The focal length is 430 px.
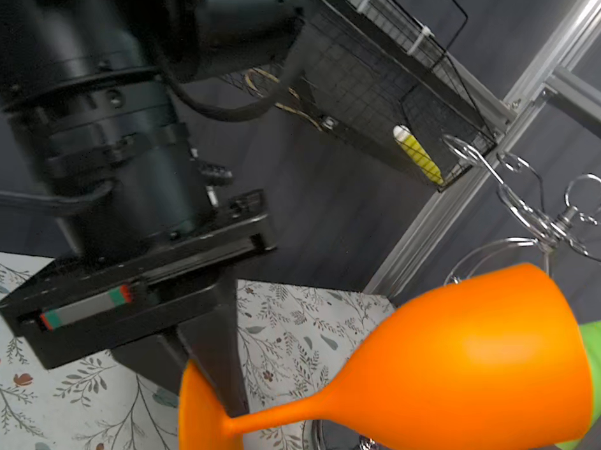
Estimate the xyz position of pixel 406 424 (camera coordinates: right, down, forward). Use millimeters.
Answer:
(45, 80, 171)

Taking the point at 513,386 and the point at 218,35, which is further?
the point at 218,35

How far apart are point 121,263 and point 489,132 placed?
0.624 metres

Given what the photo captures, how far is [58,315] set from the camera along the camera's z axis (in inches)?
6.77

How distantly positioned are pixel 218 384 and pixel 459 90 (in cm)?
54.8

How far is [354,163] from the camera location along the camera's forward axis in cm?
64.2

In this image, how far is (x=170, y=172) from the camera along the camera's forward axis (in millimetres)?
182

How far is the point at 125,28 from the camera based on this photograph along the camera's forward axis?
174 mm

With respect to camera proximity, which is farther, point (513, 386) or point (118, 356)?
point (118, 356)

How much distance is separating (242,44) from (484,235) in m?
0.636

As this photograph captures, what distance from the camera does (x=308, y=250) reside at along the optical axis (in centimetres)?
71.5

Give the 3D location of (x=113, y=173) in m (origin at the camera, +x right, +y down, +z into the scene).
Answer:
(-0.064, -0.016, 0.171)

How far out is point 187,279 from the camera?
0.599 feet

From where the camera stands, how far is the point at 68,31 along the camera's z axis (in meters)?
0.161

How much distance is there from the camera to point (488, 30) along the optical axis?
59.4 centimetres

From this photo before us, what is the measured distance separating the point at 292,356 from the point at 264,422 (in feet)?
1.163

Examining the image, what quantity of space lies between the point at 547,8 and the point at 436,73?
0.700 feet

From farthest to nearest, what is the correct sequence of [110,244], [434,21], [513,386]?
1. [434,21]
2. [110,244]
3. [513,386]

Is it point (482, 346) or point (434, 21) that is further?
point (434, 21)

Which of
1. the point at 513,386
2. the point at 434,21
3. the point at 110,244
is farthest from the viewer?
the point at 434,21

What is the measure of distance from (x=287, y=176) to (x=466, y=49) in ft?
0.986

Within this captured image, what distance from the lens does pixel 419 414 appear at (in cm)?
16.8

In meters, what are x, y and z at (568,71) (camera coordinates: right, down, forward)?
(0.417, -0.225, 0.630)
